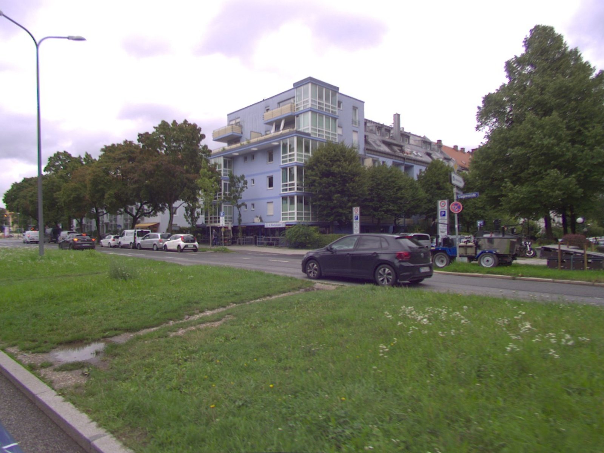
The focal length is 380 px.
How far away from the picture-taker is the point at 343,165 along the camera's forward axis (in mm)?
33981

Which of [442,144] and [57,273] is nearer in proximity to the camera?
[57,273]

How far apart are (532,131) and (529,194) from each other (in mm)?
4129

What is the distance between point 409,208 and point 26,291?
38754mm

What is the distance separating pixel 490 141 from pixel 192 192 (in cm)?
2806

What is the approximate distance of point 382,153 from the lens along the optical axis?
1870 inches

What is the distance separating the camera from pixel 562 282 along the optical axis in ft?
38.2

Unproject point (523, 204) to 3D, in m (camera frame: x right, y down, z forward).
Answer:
(15.52, -1.48, 27.51)

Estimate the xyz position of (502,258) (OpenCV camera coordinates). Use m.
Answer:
(7.59, 1.19, 14.82)

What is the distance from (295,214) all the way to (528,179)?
2026cm

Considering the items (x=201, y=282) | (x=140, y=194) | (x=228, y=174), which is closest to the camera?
(x=201, y=282)

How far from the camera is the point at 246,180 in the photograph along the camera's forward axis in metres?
43.5

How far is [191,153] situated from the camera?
126ft

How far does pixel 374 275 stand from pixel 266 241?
31.6m

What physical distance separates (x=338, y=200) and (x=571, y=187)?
16.7 meters

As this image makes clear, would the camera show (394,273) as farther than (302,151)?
No

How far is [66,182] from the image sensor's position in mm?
56461

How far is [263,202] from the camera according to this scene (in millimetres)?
41291

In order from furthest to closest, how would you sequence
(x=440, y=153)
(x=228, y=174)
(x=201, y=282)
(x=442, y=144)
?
(x=442, y=144) → (x=440, y=153) → (x=228, y=174) → (x=201, y=282)

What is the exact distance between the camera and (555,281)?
471 inches

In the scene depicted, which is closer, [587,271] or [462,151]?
[587,271]

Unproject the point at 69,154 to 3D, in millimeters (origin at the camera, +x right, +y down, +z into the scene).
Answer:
(-40335, -12074, 62938)

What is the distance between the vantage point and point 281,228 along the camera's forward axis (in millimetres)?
39359
